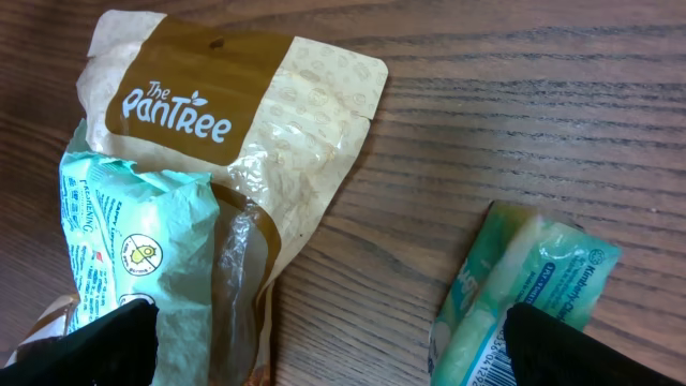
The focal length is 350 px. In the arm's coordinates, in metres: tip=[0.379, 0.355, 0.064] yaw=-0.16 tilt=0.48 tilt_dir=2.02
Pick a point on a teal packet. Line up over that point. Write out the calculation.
Teal packet: pixel (139, 216)
Going straight down, the gripper lands at: (383, 261)
Offset right in the image: about -0.059 m
Offset up in the image: about 0.027 m
Image right, in the arm's axes = (cos(yaw), sin(yaw)) = (cos(-0.16), sin(-0.16)) = (0.987, -0.159)
Image up, in the arm's axes = (-sin(yaw), cos(yaw)) = (0.159, 0.987)
Move = offset right * image right + offset up * image up = -0.059 * (0.987, -0.159) + 0.027 * (0.159, 0.987) = (-0.054, 0.036) m
Target = tip + move = (0.379, 0.355) + (-0.054, 0.036) = (0.325, 0.391) m
Length of the move = sqrt((-0.054)^2 + 0.036^2) = 0.065 m
Lined up before moving (within 0.02 m)? 0.065 >= 0.02, so no
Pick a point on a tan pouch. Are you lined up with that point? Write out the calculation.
Tan pouch: pixel (243, 106)
Going straight down, the gripper lands at: (383, 261)
Offset right in the image: about -0.050 m
Offset up in the image: about 0.067 m
Image right, in the arm's axes = (cos(yaw), sin(yaw)) = (cos(-0.16), sin(-0.16)) = (0.987, -0.159)
Image up, in the arm's axes = (-sin(yaw), cos(yaw)) = (0.159, 0.987)
Move = offset right * image right + offset up * image up = -0.050 * (0.987, -0.159) + 0.067 * (0.159, 0.987) = (-0.039, 0.074) m
Target = tip + move = (0.379, 0.355) + (-0.039, 0.074) = (0.340, 0.429) m
Length of the move = sqrt((-0.039)^2 + 0.074^2) = 0.084 m
Lined up (within 0.02 m)? 0.084 >= 0.02, so no
